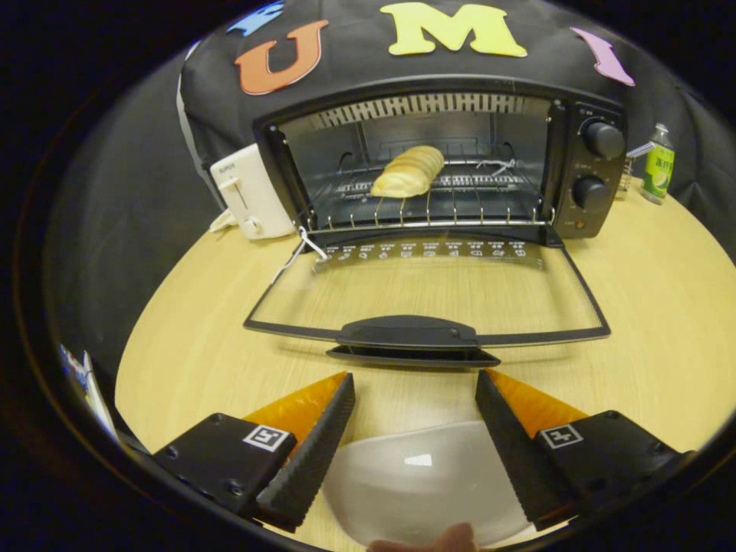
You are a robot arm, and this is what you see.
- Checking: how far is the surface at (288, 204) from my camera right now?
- 25.3 cm
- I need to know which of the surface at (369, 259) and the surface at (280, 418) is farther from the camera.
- the surface at (369, 259)
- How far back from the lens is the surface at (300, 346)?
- 19.5 cm
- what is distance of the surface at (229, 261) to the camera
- 35.6 cm
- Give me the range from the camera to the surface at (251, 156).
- 25.2 cm
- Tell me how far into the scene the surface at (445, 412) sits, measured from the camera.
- 12.2 cm
